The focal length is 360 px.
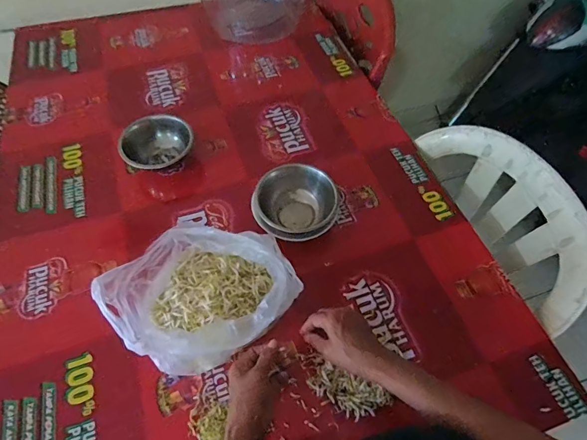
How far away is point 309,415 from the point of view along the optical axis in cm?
48.9

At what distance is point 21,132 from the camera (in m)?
0.773

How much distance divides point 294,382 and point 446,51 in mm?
1800

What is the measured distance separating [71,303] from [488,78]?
1.912m

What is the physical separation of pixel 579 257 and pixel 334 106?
0.554 metres

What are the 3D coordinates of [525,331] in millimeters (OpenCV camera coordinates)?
(353, 169, 553)

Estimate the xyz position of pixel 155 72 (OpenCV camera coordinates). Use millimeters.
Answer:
(-342, -365, 901)

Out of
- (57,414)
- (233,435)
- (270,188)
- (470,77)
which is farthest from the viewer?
(470,77)

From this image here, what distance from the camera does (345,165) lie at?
73.9 centimetres

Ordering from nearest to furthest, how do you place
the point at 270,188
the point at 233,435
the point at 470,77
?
the point at 233,435, the point at 270,188, the point at 470,77

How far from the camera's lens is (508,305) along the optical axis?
0.573 meters

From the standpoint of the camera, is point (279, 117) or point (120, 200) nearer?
point (120, 200)

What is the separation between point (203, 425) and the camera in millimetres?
477

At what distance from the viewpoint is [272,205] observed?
634 millimetres

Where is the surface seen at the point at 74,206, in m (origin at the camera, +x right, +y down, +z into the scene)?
(-0.401, -0.024, 0.666)

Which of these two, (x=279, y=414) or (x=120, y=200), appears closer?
(x=279, y=414)

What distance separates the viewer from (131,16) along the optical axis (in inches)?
41.43

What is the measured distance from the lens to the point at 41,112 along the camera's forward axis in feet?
2.636

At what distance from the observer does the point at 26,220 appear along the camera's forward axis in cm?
64.5

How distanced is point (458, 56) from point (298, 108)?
131.3 cm

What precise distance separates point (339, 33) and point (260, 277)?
851 millimetres

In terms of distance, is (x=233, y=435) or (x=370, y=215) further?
(x=370, y=215)

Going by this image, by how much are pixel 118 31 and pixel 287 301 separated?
3.054 ft
